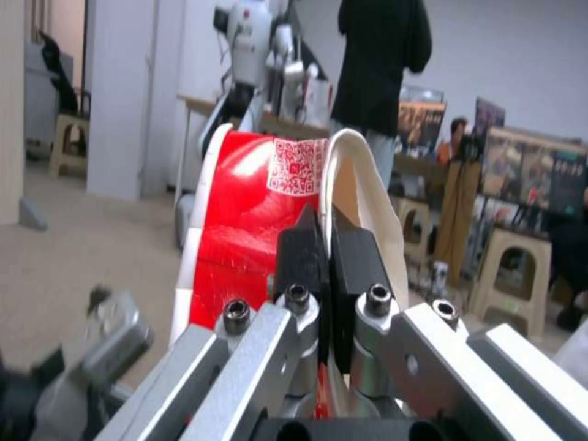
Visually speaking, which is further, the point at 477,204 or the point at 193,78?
the point at 193,78

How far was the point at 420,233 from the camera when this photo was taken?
6.176 feet

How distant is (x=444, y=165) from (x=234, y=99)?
4.688ft

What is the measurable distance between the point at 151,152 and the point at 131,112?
0.759 feet

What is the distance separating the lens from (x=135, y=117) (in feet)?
6.656

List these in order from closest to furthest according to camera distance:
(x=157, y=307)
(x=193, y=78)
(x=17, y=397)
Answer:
1. (x=17, y=397)
2. (x=157, y=307)
3. (x=193, y=78)

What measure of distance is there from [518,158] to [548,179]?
0.140 metres

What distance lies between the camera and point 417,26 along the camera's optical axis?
1.253 m

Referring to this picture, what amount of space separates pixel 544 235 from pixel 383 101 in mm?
842

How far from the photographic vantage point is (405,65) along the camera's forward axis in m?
1.327

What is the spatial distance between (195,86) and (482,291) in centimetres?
223.8

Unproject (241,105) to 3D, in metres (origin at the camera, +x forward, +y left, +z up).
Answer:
(1.298, 0.233, 0.373)

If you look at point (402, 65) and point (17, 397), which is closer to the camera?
point (17, 397)

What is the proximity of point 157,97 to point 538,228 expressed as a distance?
232.4 centimetres

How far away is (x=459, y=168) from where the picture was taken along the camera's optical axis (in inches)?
67.68

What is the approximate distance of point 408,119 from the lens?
2175mm

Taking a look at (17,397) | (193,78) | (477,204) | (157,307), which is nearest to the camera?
(17,397)

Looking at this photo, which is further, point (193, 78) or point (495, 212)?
point (193, 78)

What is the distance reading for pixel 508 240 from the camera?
4.408ft

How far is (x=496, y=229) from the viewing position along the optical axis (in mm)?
1387

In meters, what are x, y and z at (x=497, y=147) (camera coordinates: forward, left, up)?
(1.383, -0.934, 0.250)

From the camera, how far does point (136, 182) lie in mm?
2076

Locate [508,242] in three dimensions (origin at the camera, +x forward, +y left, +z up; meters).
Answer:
(1.346, -0.958, -0.076)
